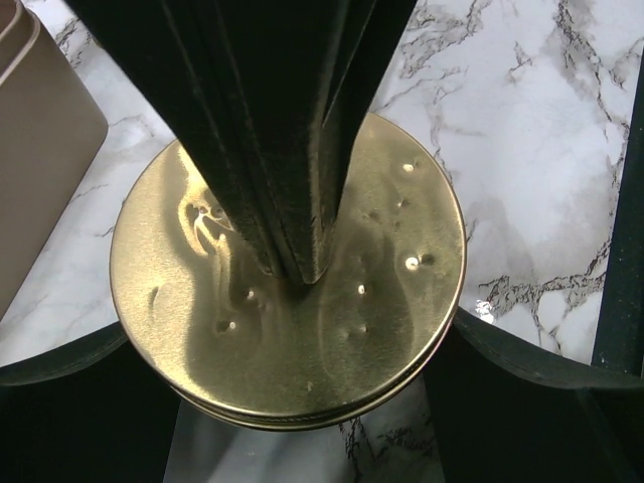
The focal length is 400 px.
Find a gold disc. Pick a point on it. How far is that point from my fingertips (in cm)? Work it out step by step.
Where the fingertips would meet: at (307, 296), depth ≈ 14.9 cm
Gold disc: at (265, 352), depth ≈ 8.0 cm
Ahead = object depth - fingertip depth = 8.0 - 14.9 = -6.9 cm
Right of the fingertips ≈ -0.6 cm
Down from the fingertips ≈ 0.3 cm
Straight-line distance = √(ahead² + right² + down²) = √((-6.9)² + (-0.6)² + 0.3²) = 6.9 cm
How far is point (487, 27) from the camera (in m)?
0.23
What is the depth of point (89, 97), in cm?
18.2
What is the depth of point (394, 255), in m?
0.09
